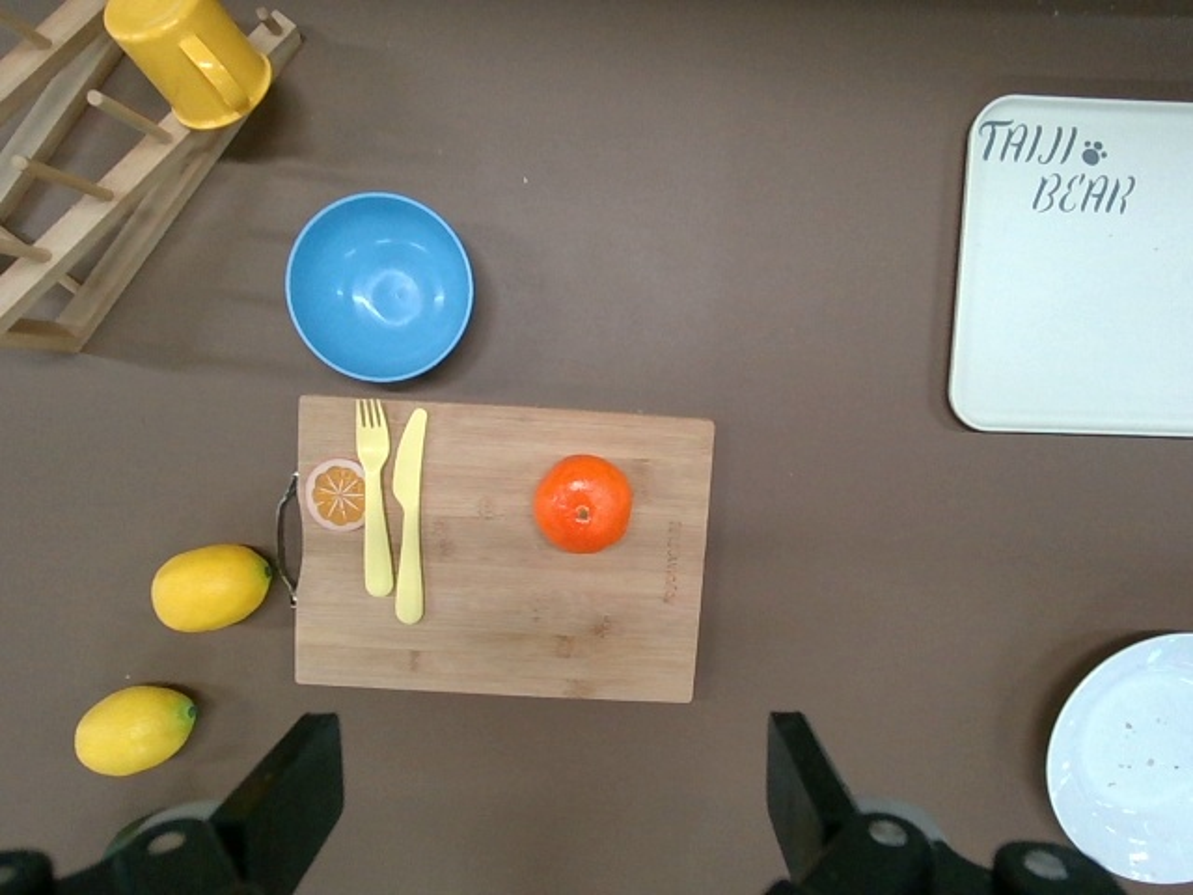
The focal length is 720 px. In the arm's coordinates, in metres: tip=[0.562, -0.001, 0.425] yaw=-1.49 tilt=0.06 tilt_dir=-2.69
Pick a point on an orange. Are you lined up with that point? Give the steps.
Orange: at (586, 495)
Going straight down, the gripper lands at: (578, 469)
Offset right in the image ≈ 0.005 m
Offset up in the image ≈ -0.017 m
Image right, in the arm's axes = (cos(yaw), sin(yaw)) = (cos(-1.49), sin(-1.49)) = (0.081, -0.997)
Image up, in the arm's axes = (-sin(yaw), cos(yaw)) = (0.997, 0.081)
Move = offset right · image right + offset up · image up = 0.005 · (0.081, -0.997) + (-0.017) · (0.997, 0.081) = (-0.017, -0.006) m
Target = tip + move = (0.562, -0.001) + (-0.017, -0.006) = (0.545, -0.007) m
Distance to move = √((-0.017)² + (-0.006)²) = 0.018 m
Lined up (within 0.02 m)? 0.018 < 0.02, so yes
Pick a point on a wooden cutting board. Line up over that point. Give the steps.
Wooden cutting board: at (528, 619)
Going straight down, the gripper lands at: (578, 469)
Offset right in the image ≈ -0.046 m
Offset up in the image ≈ -0.130 m
Image right, in the arm's axes = (cos(yaw), sin(yaw)) = (cos(-1.49), sin(-1.49)) = (0.081, -0.997)
Image up, in the arm's axes = (-sin(yaw), cos(yaw)) = (0.997, 0.081)
Move = offset right · image right + offset up · image up = -0.046 · (0.081, -0.997) + (-0.130) · (0.997, 0.081) = (-0.133, 0.035) m
Target = tip + move = (0.562, -0.001) + (-0.133, 0.035) = (0.429, 0.034) m
Distance to move = √((-0.133)² + 0.035²) = 0.138 m
Lined up to begin with (within 0.02 m)? 0.138 ≥ 0.02, so no
